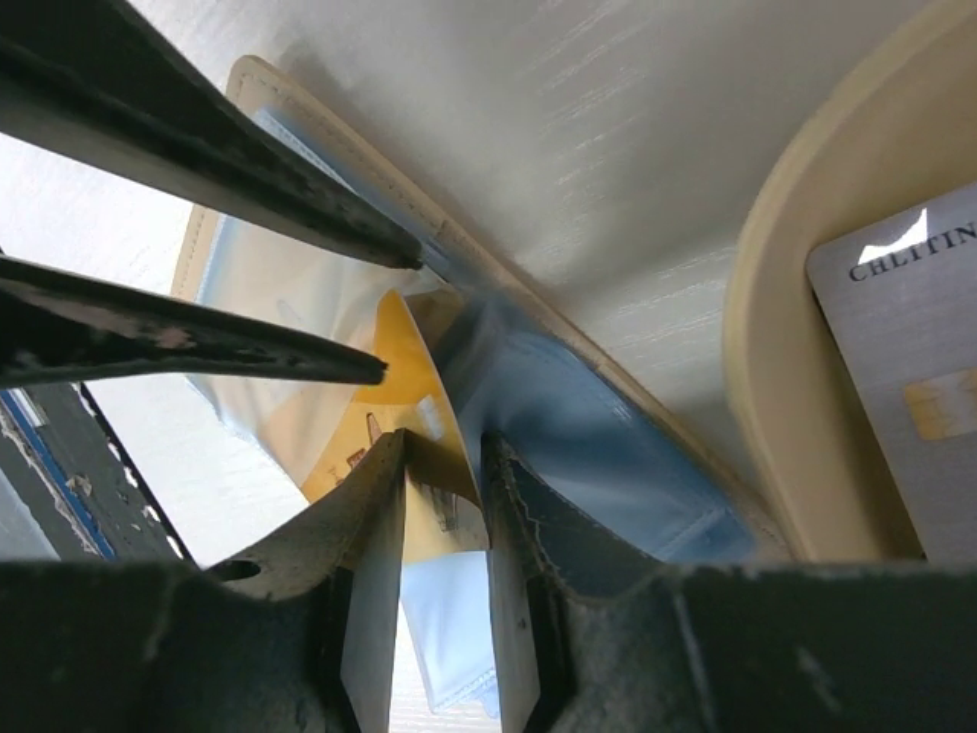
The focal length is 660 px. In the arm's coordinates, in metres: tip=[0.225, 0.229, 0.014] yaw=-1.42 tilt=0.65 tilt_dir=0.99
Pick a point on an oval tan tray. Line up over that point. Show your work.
Oval tan tray: pixel (973, 92)
Going straight down, the gripper lands at: (443, 443)
Offset right in the picture ≈ 0.076 m
Offset up in the picture ≈ 0.076 m
Picture right, in the arm's axes = (cos(yaw), sin(yaw)) = (cos(-1.42), sin(-1.42)) = (0.150, -0.989)
Picture up, in the arm's axes = (-sin(yaw), cos(yaw)) = (0.989, 0.150)
Move = offset right × picture right + offset up × picture up = 0.076 × (0.150, -0.989) + 0.076 × (0.989, 0.150) = (0.087, -0.064) m
Goal = tip + move = (0.225, 0.229) + (0.087, -0.064) = (0.312, 0.165) m
Distance to move = √(0.087² + (-0.064)²) = 0.108 m
Lined up to begin with (within 0.02 m)? 0.108 ≥ 0.02, so no
